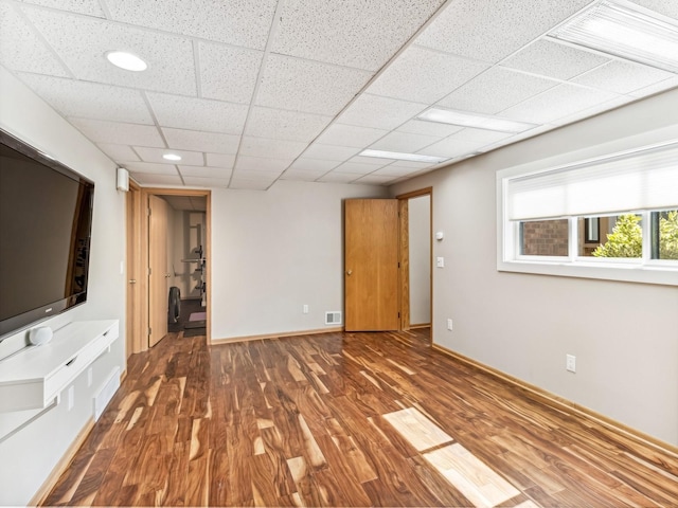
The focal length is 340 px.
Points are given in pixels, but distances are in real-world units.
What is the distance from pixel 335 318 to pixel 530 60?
4.20m

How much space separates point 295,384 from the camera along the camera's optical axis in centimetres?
318

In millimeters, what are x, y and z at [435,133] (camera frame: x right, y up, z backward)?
(826, 1024, -2855)

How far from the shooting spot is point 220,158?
3.31 metres

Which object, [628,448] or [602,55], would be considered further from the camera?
[628,448]

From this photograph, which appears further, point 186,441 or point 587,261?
point 587,261

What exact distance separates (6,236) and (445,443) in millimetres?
2518

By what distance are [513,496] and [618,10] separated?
7.57 feet

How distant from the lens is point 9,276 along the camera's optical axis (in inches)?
50.3

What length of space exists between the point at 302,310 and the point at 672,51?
4511 millimetres

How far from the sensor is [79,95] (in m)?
1.94

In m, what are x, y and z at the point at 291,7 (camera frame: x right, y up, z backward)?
(-0.18, 0.95, -1.29)

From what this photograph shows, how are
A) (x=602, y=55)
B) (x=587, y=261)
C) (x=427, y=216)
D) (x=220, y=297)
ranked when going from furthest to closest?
(x=427, y=216)
(x=220, y=297)
(x=587, y=261)
(x=602, y=55)

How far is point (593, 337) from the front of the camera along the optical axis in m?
2.56

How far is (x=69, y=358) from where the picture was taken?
57.4 inches

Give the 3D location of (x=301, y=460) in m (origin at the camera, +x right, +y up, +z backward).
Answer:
(-0.23, -1.25, -2.03)

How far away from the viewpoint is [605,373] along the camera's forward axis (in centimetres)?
248

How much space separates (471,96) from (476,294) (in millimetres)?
2247

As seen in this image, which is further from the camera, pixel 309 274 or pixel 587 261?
pixel 309 274

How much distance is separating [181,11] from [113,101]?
106 centimetres

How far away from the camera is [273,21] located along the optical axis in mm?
1365

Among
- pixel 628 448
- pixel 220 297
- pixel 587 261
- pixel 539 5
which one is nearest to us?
pixel 539 5

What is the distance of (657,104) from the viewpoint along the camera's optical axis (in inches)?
85.1
